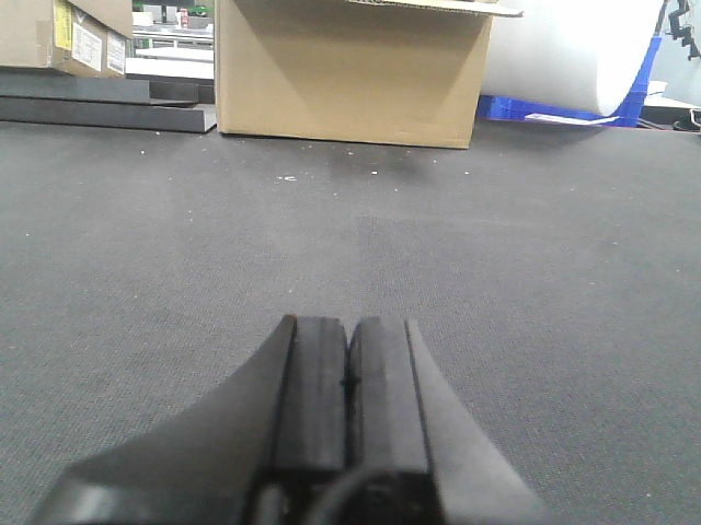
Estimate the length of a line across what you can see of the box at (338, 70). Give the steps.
Actual size ~ 43.3 cm
Edge pixels: (216, 67), (482, 74)
Apparent size = sqrt((482 - 216)**2 + (74 - 67)**2) = 266 px
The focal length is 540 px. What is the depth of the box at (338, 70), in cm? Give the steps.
Depth = focal length * actual size / apparent size = 540 * 43.3 / 266 = 87.9 cm
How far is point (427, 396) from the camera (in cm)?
8.8
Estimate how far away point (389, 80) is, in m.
0.891
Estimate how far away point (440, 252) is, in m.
0.525
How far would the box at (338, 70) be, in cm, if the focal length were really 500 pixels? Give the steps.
Depth = focal length * actual size / apparent size = 500 * 43.3 / 266 = 81.4 cm
